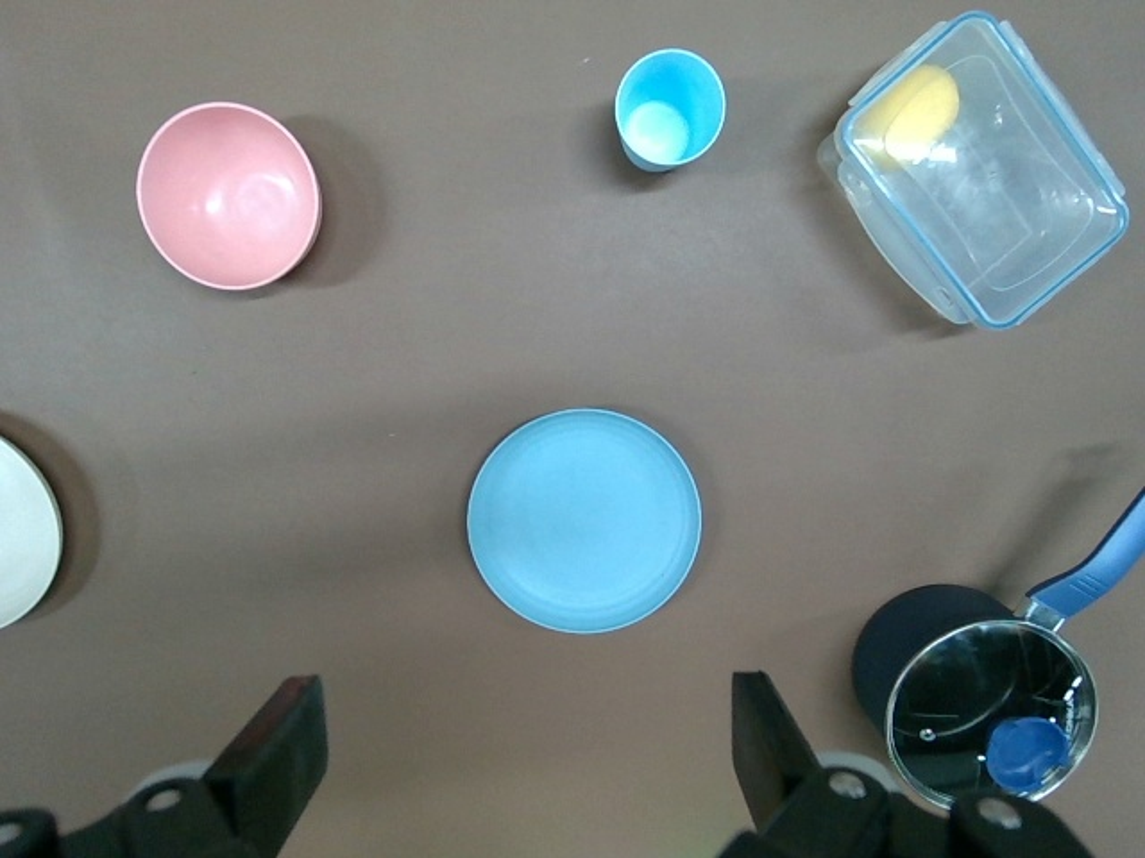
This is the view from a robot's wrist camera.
I'm wondering whether the blue plate near x=582, y=501 is less wide than 0.3 m. Return a boolean. true
i need the depth for the pink plate near x=228, y=197 Looks like 0.561 m.
The pink plate near x=228, y=197 and the blue plate near x=582, y=501: distance? ~0.388 m
